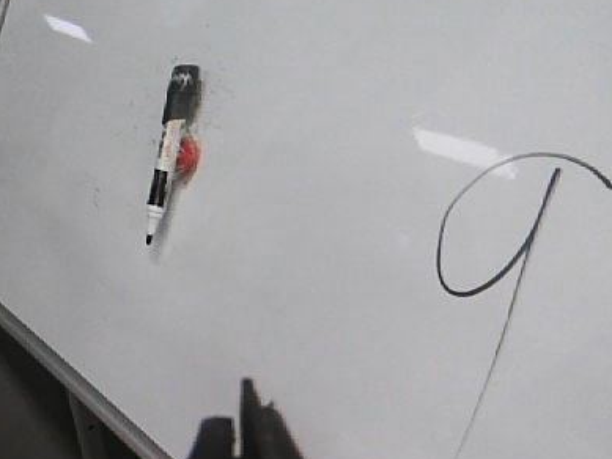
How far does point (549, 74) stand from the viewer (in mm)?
431

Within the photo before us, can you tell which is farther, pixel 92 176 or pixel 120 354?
pixel 92 176

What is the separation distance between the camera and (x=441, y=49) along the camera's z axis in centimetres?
47.4

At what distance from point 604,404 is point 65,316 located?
47.9 centimetres

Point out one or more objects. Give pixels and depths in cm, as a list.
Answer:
- marker (165, 153): 58.9 cm

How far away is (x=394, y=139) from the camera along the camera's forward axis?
489 mm

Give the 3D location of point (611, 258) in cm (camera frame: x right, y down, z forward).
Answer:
(14.9, 1.5, 40.0)

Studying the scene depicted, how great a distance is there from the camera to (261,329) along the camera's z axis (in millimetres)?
543

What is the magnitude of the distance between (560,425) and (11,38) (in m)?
0.669

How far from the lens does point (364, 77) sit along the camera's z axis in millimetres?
508

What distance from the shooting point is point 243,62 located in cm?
57.9

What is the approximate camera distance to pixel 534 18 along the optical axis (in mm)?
440

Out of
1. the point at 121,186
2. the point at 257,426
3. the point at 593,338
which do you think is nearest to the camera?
the point at 257,426

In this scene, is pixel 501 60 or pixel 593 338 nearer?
pixel 593 338

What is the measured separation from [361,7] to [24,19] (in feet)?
1.433

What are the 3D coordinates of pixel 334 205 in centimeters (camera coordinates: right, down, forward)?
(1.8, -1.6, 51.3)

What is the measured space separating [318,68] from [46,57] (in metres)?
0.354

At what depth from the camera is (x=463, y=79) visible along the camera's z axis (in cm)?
46.3
